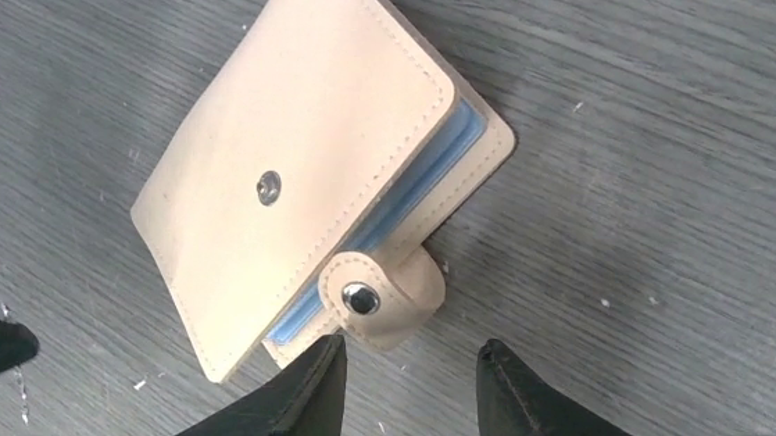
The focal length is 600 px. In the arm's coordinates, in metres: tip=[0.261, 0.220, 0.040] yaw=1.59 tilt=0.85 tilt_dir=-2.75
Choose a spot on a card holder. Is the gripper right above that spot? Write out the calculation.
Card holder: pixel (338, 143)
Going straight down, the gripper lands at: (445, 332)
Offset right in the image ≈ -0.015 m
Offset up in the image ≈ 0.050 m
Image right, in the arm's axes = (cos(yaw), sin(yaw)) = (cos(1.59), sin(1.59)) = (-0.019, 1.000)
Image up, in the arm's axes = (-sin(yaw), cos(yaw)) = (-1.000, -0.019)
Move = offset right × image right + offset up × image up = -0.015 × (-0.019, 1.000) + 0.050 × (-1.000, -0.019) = (-0.050, -0.016) m
New position = tip + move = (0.261, 0.220) + (-0.050, -0.016) = (0.211, 0.204) m
Length of the move = √((-0.050)² + (-0.016)²) = 0.052 m
Lined up (within 0.02 m)? 0.052 ≥ 0.02, so no
